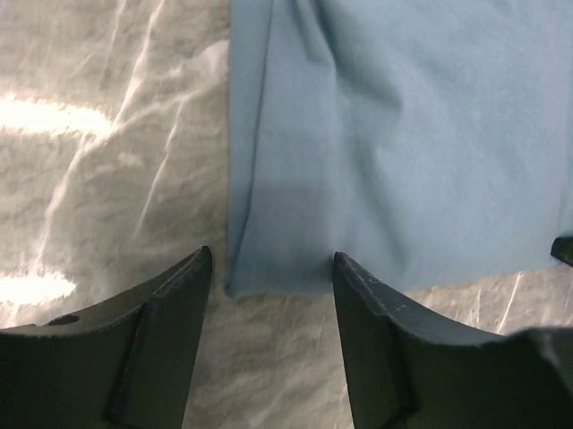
sensor-to-point at (83, 101) distance = 12.9 centimetres
foreground pick, the point at (531, 57) vs the point at (194, 279) = the point at (194, 279)
the point at (115, 332)-to-point at (113, 61) depth gap = 6.3 centimetres
